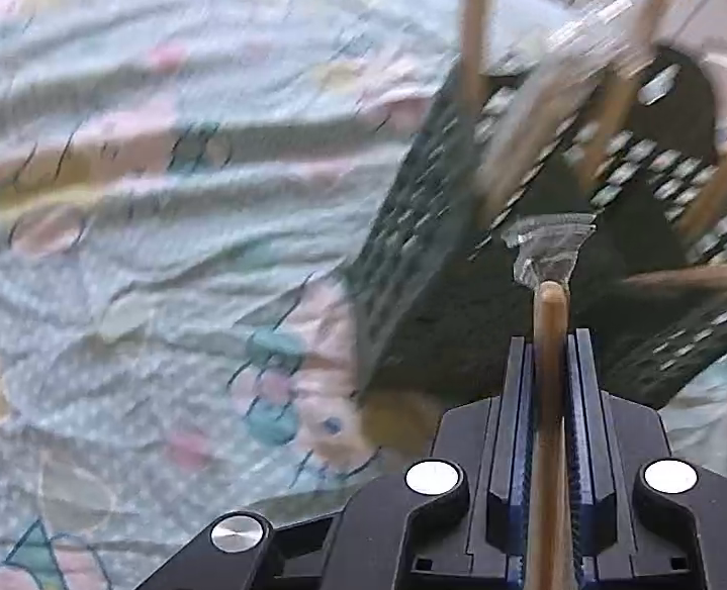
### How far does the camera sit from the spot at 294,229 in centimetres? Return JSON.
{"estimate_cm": 29.9}

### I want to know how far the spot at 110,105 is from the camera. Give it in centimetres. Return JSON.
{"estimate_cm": 29.3}

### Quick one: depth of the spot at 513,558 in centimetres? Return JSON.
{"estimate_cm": 7.3}

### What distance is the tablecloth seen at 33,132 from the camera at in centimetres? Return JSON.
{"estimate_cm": 26.3}

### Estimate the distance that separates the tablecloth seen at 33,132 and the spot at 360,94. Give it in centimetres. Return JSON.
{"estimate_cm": 20.4}

